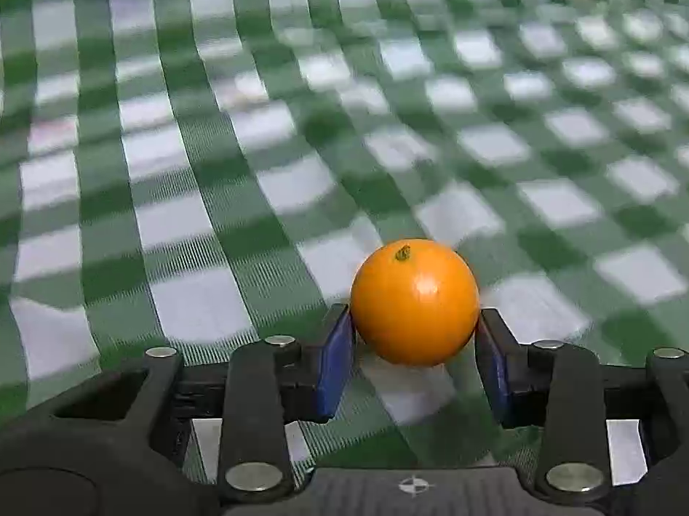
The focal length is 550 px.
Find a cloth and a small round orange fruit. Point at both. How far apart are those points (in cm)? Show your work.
Cloth: pixel (209, 5), depth ~ 37.0 cm
Small round orange fruit: pixel (415, 293), depth ~ 12.8 cm
Offset in the image plane ~ 22.4 cm
Depth offset = 37.0 - 12.8 = 24.2 cm
Total distance = sqrt(offset in the image plane**2 + depth offset**2) = sqrt(22.4**2 + 24.2**2) = 33.0 cm
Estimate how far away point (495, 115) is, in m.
0.32
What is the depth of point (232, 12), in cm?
38.0
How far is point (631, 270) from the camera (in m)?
0.21
